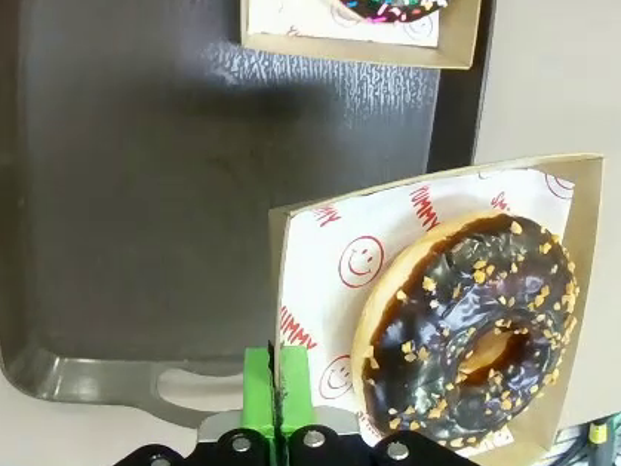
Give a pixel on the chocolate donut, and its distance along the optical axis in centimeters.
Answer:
(469, 331), 15.8 centimeters

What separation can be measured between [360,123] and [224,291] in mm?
135

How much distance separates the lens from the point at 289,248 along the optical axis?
0.154m

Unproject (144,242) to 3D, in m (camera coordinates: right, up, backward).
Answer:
(-0.100, -0.006, -0.313)

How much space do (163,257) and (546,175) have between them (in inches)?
8.89

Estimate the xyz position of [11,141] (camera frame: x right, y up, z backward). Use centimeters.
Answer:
(-17.0, 5.1, -27.0)

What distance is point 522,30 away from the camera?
329 mm

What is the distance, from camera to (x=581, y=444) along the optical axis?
0.745 metres

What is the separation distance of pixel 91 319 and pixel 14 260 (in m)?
0.063

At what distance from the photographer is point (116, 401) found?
0.322 meters

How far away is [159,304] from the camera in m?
0.329

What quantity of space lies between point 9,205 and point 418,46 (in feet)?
0.850

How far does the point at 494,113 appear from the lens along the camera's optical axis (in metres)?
0.345

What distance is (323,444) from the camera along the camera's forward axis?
3.92 inches

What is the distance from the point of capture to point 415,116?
1.070ft

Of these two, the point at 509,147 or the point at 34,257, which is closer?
the point at 34,257

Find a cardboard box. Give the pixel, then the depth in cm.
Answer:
(583, 214), 18.9 cm

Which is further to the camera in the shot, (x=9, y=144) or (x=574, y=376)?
(x=574, y=376)

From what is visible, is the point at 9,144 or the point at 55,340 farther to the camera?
the point at 55,340
